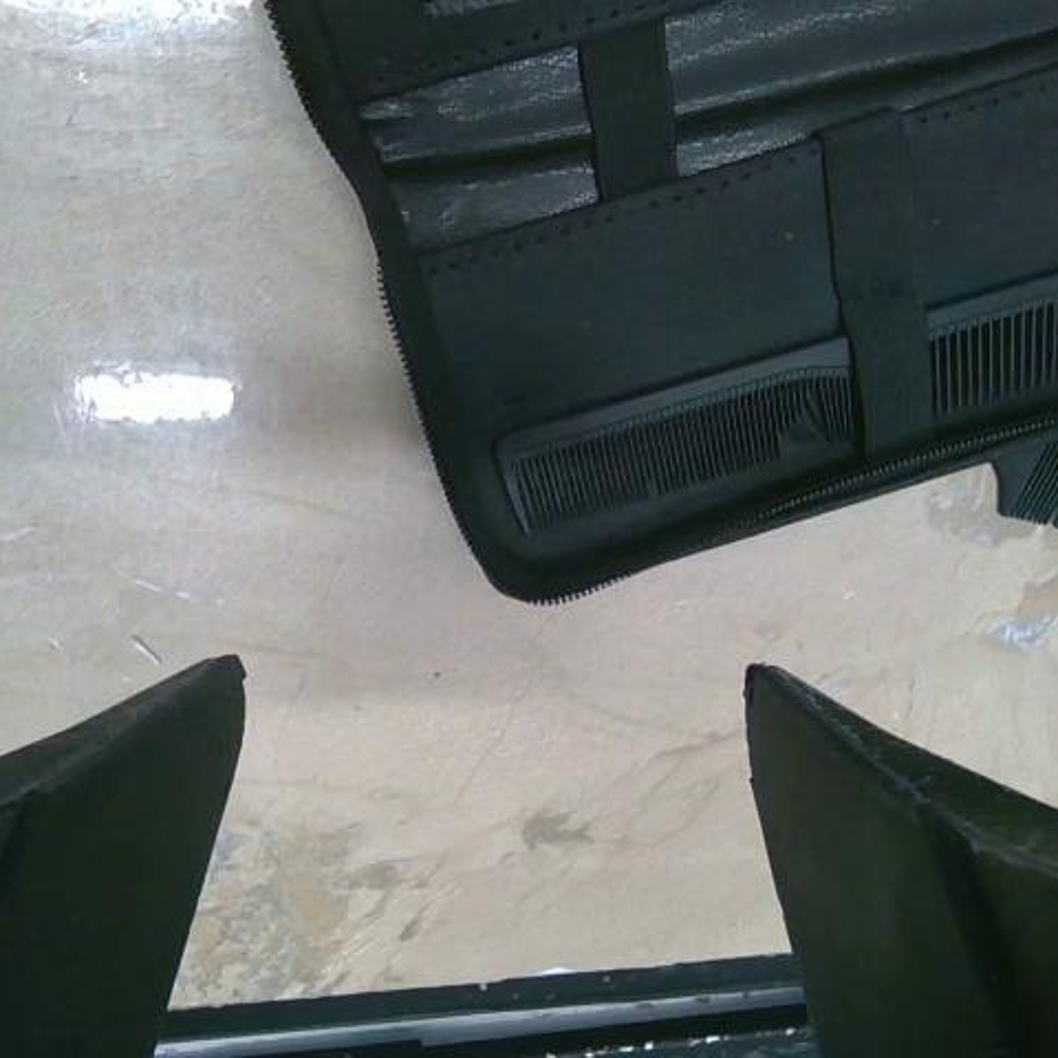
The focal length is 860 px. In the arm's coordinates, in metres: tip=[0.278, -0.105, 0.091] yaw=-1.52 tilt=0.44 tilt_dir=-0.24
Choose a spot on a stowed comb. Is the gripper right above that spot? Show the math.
Stowed comb: at (702, 439)
Where the gripper would land: (464, 520)
Offset right in the picture ≈ 0.058 m
Offset up in the picture ≈ 0.018 m
Picture right, in the arm's axes = (cos(yaw), sin(yaw)) = (cos(-1.52), sin(-1.52)) = (0.051, -0.999)
Picture up, in the arm's axes = (-sin(yaw), cos(yaw)) = (0.999, 0.051)
Move = offset right × picture right + offset up × picture up = 0.058 × (0.051, -0.999) + 0.018 × (0.999, 0.051) = (0.021, -0.057) m
Goal = tip + move = (0.278, -0.105) + (0.021, -0.057) = (0.299, -0.162) m
Distance to move = √(0.021² + (-0.057)²) = 0.061 m
Lined up (within 0.02 m)? 0.061 ≥ 0.02, so no
